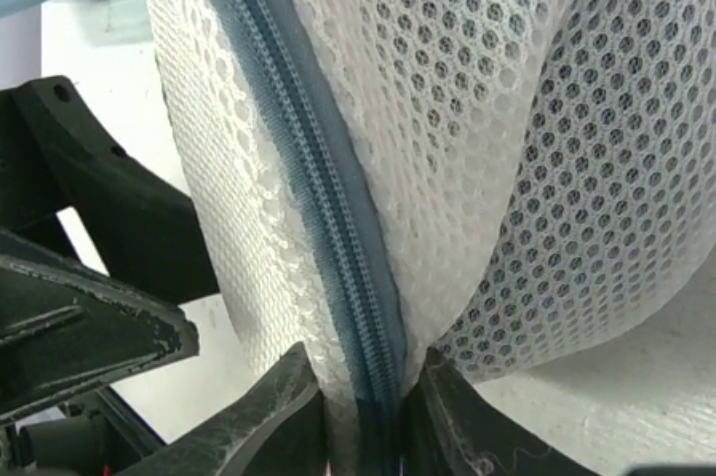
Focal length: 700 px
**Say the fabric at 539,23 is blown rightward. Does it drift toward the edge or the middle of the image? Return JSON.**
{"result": "the edge"}

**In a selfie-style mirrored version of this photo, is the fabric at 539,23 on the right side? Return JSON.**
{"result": "no"}

